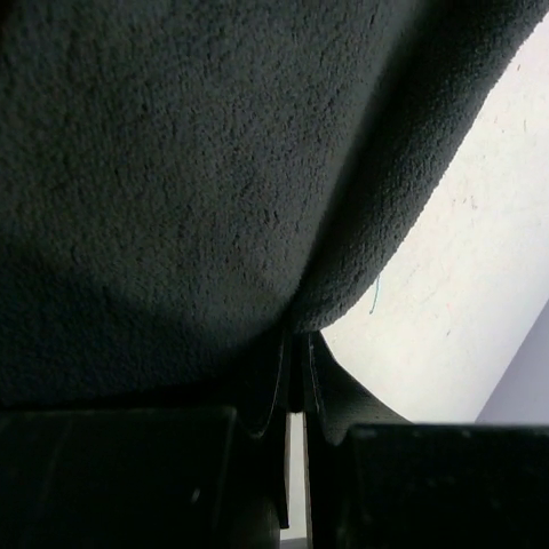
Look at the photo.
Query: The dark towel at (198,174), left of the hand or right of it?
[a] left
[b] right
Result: a
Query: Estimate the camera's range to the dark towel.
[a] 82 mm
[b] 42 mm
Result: a
